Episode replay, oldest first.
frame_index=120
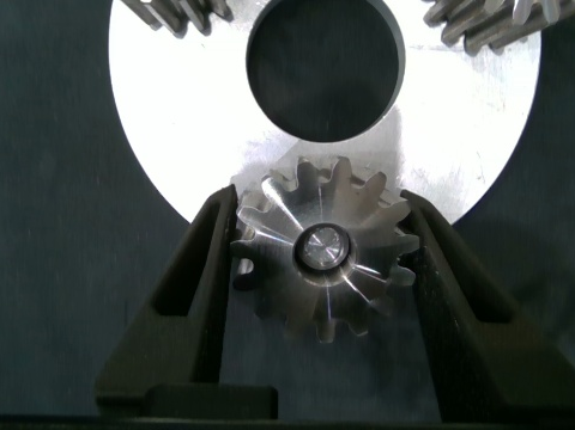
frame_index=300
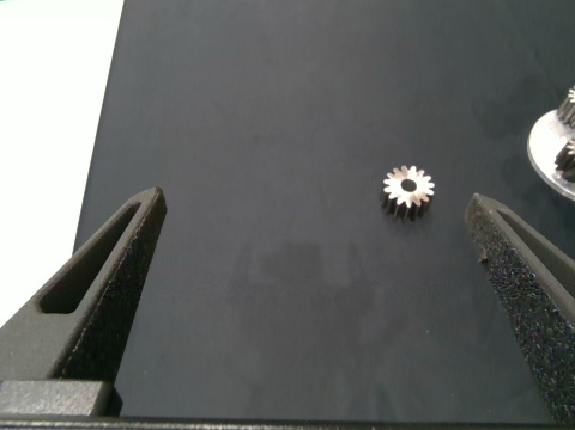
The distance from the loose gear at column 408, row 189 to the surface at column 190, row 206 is 0.238 metres.
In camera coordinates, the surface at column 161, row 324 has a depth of 0.375 metres.
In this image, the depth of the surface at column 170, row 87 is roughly 0.544 metres.
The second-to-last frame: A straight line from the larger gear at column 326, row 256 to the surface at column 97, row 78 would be 0.097 metres long.
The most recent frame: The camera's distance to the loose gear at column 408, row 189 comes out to 0.404 metres.
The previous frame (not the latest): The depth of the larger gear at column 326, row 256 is 0.102 metres.
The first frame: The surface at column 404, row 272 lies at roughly 0.100 metres from the camera.
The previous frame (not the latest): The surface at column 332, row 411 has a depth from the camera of 0.152 metres.
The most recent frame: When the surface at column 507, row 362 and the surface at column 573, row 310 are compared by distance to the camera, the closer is the surface at column 573, row 310.
